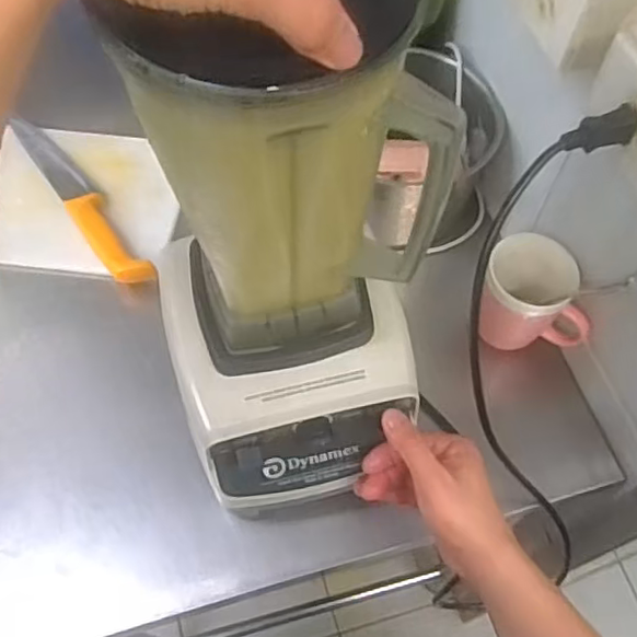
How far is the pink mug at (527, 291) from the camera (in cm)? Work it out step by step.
Endpoints: (521, 232), (521, 349)
True size ≈ 11.7 cm
Apparent size = 349 - 232 = 117 px
Focal length ≈ 680 px
Distance = focal length · true size / apparent size = 680 · 11.7 / 117 = 68.0 cm
